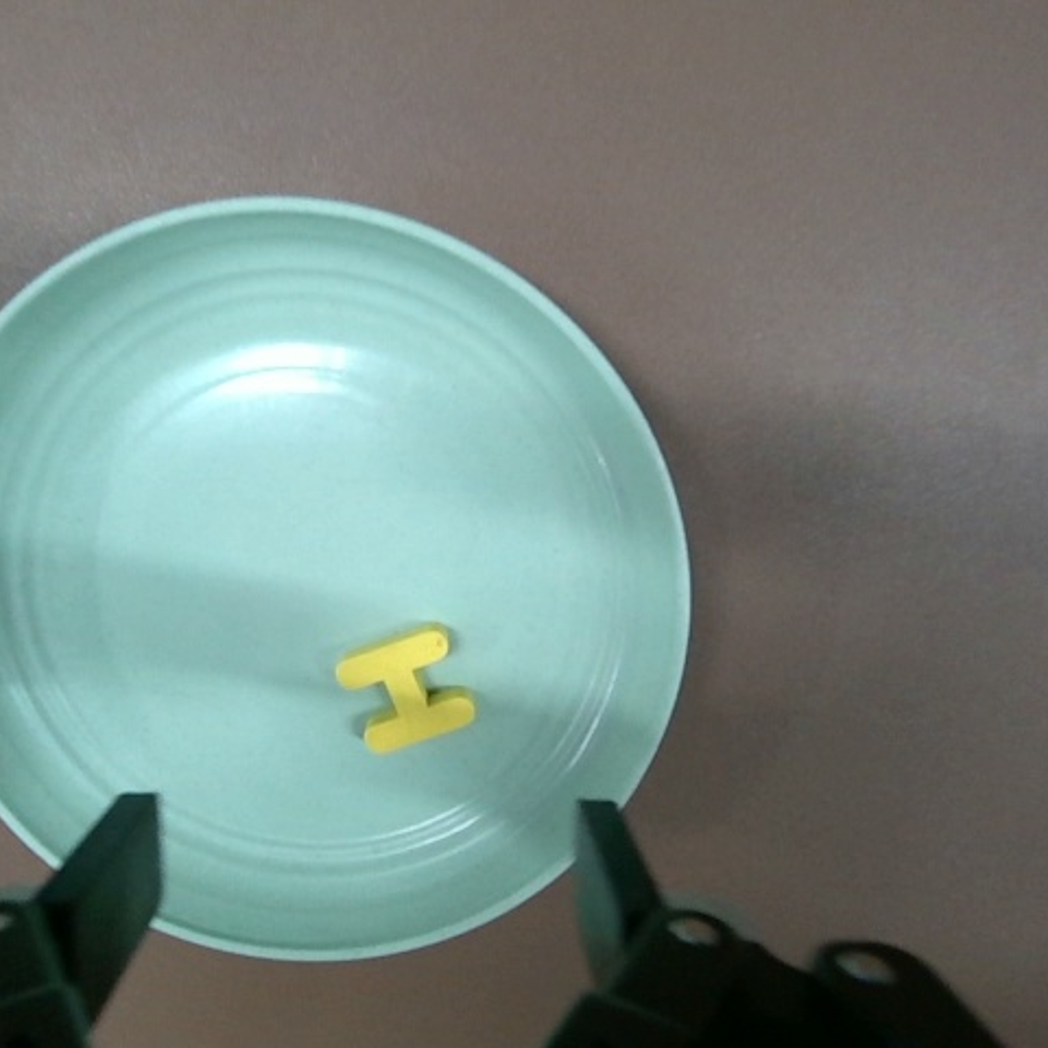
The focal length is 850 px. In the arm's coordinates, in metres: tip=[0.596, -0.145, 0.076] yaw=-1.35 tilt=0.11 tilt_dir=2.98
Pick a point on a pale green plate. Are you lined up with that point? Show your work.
Pale green plate: pixel (44, 568)
Spot straight below the gripper: (394, 713)
Error right in the image ≈ -0.098 m
Error up in the image ≈ 0.040 m
Image right, in the arm's axes = (cos(yaw), sin(yaw)) = (cos(-1.35), sin(-1.35)) = (0.219, -0.976)
Image up, in the arm's axes = (-sin(yaw), cos(yaw)) = (0.976, 0.219)
Move = error right × image right + error up × image up = -0.098 × (0.219, -0.976) + 0.040 × (0.976, 0.219) = (0.018, 0.104) m
Goal = tip + move = (0.596, -0.145) + (0.018, 0.104) = (0.614, -0.041) m
Distance to move = √(0.018² + 0.104²) = 0.106 m
Lined up (within 0.02 m)? 0.106 ≥ 0.02, so no
